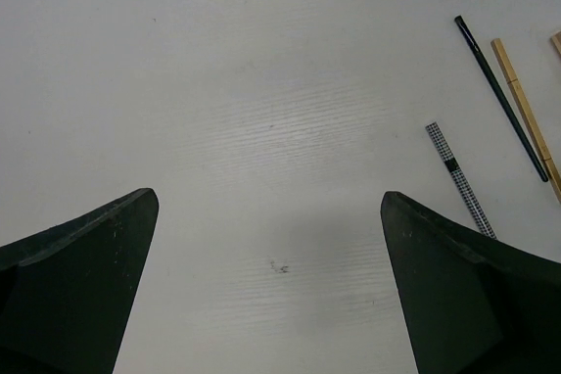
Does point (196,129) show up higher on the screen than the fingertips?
yes
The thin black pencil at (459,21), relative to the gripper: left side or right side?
right
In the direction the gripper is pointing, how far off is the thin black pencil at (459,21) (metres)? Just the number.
0.226
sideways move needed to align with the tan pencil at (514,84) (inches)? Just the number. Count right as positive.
8.1
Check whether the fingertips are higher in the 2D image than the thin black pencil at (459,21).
no
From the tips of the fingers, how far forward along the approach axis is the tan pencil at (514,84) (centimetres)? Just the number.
17.6
